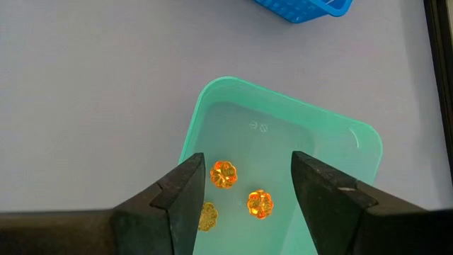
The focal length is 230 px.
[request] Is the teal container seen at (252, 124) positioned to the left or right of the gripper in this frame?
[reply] right
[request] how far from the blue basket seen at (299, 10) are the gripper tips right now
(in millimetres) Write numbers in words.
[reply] one hundred thirty-seven millimetres
